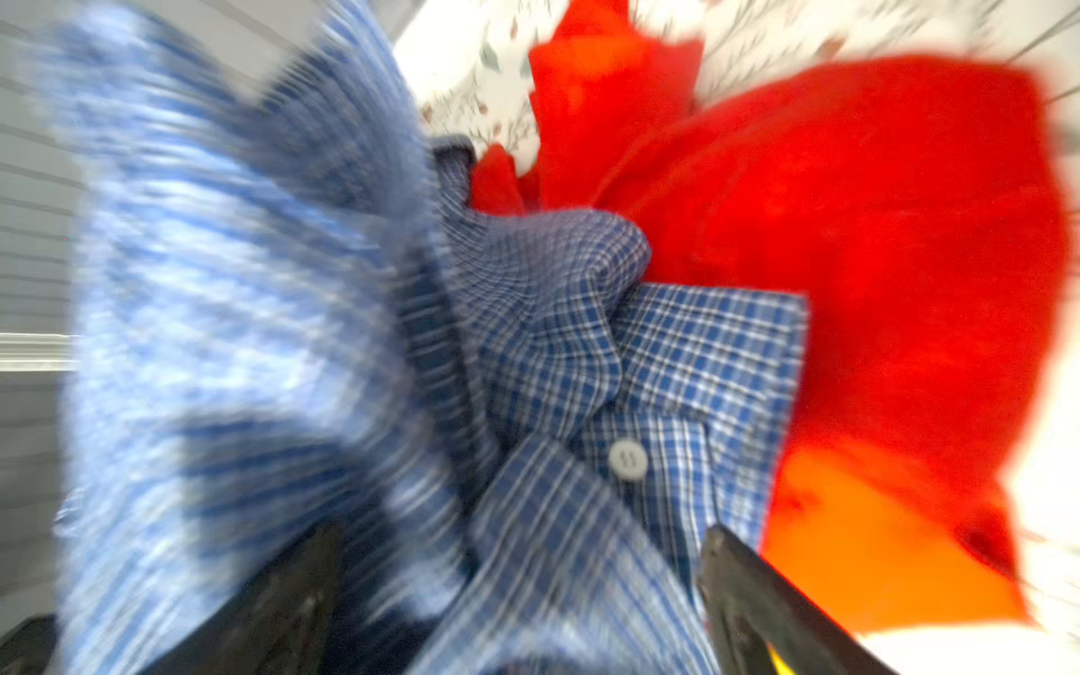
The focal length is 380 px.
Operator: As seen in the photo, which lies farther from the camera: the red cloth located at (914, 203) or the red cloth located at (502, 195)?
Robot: The red cloth located at (502, 195) is further.
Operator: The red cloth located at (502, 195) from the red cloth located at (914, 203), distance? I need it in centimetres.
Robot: Around 17.3 centimeters.
